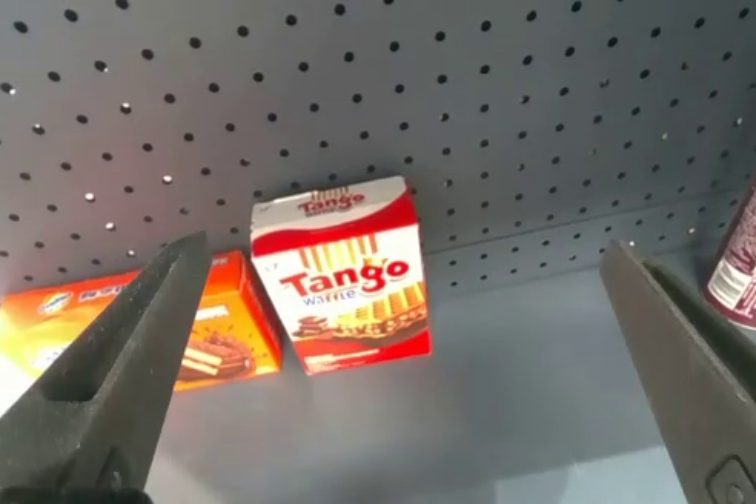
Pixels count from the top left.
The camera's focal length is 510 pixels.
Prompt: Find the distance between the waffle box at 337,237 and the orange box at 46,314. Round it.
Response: 20 cm

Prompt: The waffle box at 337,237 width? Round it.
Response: 10 cm

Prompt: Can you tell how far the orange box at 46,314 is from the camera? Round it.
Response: 33 cm

